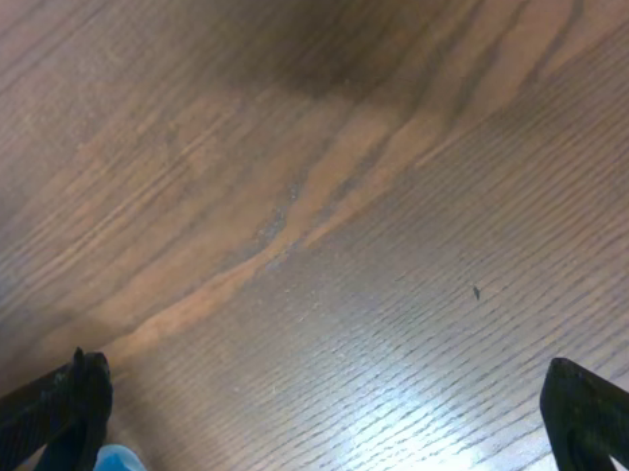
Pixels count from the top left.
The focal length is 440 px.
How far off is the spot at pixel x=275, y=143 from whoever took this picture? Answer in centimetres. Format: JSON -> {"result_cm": 24.7}
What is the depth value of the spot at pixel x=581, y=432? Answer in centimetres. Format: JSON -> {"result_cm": 8.1}
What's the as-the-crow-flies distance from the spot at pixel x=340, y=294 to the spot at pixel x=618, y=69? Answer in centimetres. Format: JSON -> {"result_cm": 18.0}
